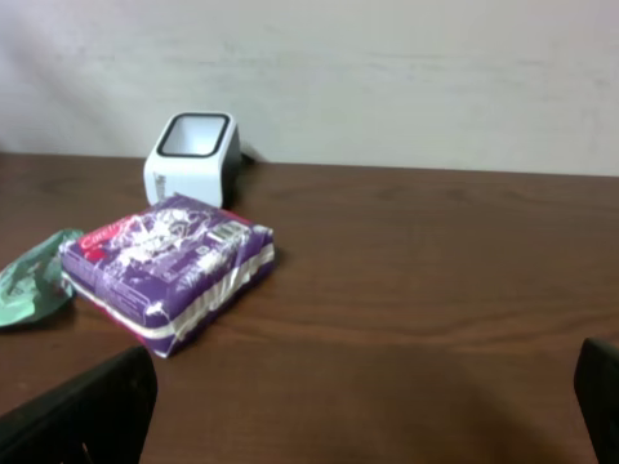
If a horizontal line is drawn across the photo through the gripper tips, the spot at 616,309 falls above it.
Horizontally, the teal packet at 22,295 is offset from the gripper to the left.
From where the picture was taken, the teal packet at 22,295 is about 30.1 cm away.
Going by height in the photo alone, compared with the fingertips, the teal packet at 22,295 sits higher.
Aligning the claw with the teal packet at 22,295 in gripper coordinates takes 24.6 cm to the left and 9.7 cm down.
